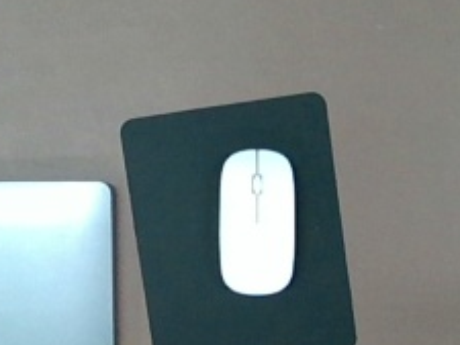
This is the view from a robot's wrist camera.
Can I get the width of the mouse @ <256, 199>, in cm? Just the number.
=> 5.8
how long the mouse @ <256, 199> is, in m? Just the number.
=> 0.113
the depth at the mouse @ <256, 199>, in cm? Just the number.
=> 61.1
